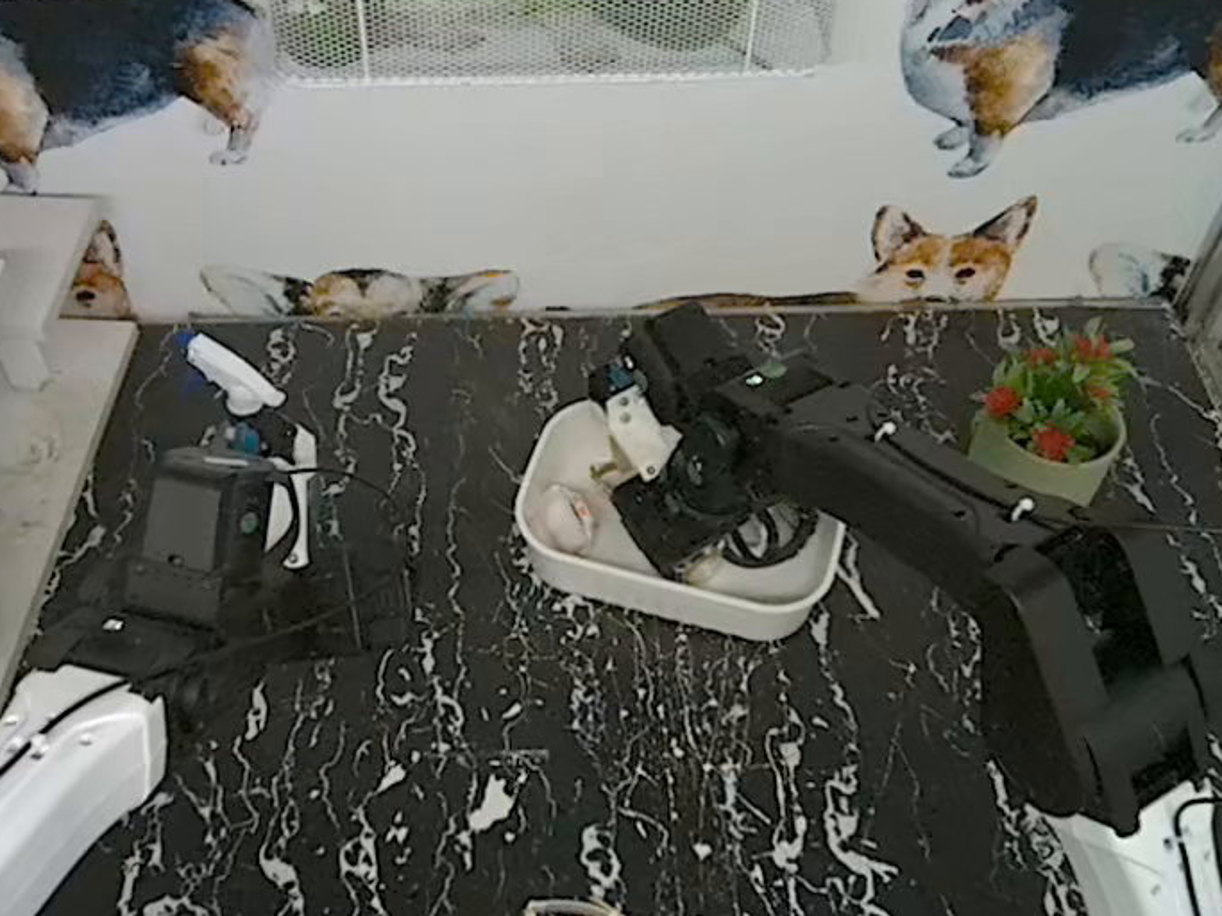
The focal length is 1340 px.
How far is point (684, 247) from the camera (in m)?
1.234
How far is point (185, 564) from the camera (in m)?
0.666
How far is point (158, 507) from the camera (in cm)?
66.6
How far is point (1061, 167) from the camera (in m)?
1.169
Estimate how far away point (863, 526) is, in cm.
71.0
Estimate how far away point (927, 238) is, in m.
1.235
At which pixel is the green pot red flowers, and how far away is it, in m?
(1049, 421), 1.009 m
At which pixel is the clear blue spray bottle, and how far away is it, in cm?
(208, 362), 96.9 cm
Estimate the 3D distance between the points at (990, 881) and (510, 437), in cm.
50.8
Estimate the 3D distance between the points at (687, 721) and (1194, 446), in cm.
52.9
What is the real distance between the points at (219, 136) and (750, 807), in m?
0.687
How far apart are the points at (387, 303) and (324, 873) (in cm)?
57.0
